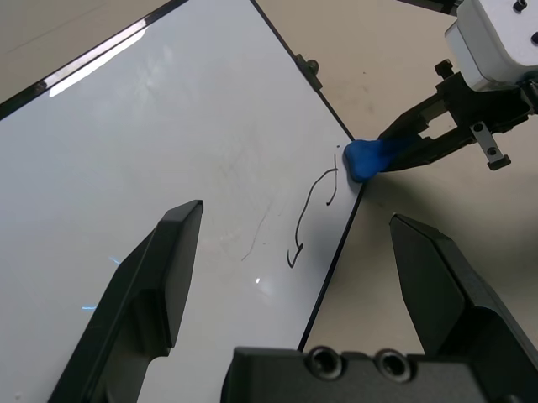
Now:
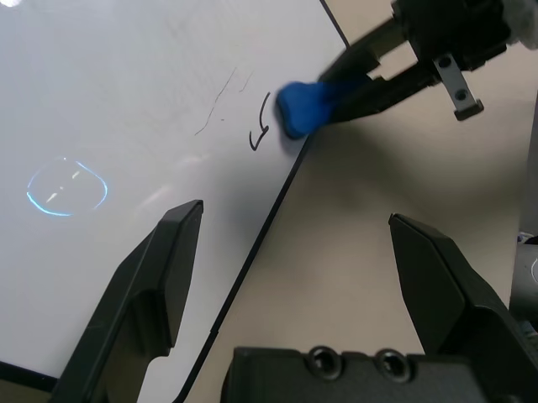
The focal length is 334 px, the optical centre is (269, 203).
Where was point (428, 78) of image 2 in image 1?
moved
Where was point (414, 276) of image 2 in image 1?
on the gripper
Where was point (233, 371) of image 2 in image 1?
on the gripper
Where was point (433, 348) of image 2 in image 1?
on the gripper
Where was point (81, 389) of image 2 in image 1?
on the gripper
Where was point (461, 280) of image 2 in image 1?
on the gripper
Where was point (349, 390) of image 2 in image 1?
on the gripper
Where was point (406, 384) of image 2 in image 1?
on the gripper
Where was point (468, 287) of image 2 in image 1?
on the gripper
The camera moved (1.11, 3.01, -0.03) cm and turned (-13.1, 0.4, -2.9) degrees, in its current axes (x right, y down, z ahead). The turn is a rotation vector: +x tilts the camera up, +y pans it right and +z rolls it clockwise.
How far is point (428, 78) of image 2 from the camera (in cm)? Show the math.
In image 1: it moved, so can't triangulate
Depth by eye ≈ 20.2 cm
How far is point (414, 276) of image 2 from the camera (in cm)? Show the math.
In image 1: it moves with the camera, so can't triangulate
Depth by eye ≈ 10.5 cm
